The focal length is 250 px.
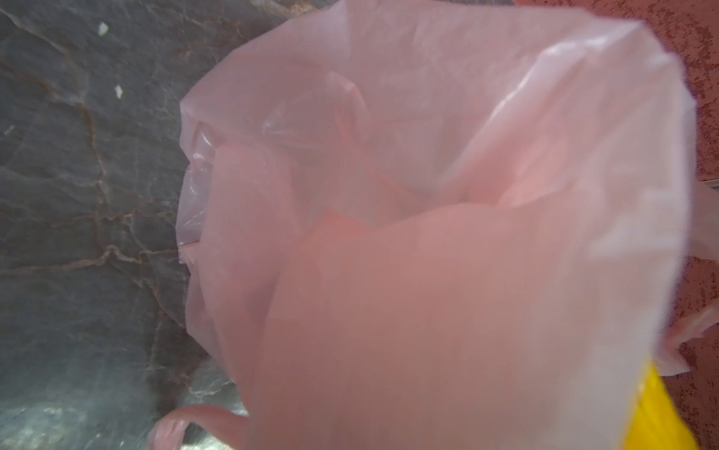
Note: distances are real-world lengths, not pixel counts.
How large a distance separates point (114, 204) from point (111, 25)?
0.276 feet

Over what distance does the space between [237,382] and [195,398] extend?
0.067ft

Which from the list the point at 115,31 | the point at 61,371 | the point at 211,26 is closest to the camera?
the point at 61,371

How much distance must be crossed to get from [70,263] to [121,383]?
5.4 centimetres

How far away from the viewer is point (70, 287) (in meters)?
0.108

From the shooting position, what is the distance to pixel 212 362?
13.0cm

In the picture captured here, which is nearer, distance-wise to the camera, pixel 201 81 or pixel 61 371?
pixel 61 371

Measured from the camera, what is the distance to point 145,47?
0.430 ft

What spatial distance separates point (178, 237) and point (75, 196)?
0.042m

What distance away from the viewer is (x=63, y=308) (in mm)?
106

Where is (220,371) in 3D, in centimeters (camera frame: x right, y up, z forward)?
(-7.1, -7.2, 13.2)

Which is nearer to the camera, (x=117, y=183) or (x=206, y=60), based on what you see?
(x=117, y=183)

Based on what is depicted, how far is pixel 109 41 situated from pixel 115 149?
5.1cm

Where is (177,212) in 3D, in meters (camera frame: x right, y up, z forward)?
(-0.092, 0.005, 0.130)

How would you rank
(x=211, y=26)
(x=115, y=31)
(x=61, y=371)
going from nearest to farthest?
(x=61, y=371) → (x=115, y=31) → (x=211, y=26)

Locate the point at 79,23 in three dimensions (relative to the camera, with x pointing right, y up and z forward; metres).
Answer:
(-0.131, 0.088, 0.119)

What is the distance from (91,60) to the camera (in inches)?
4.70

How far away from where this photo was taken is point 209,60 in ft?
0.478

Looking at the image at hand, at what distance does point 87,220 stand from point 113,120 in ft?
0.151

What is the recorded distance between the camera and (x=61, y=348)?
105 mm

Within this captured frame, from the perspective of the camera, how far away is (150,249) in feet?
0.403

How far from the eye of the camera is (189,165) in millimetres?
135

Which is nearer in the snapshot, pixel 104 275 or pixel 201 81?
pixel 104 275
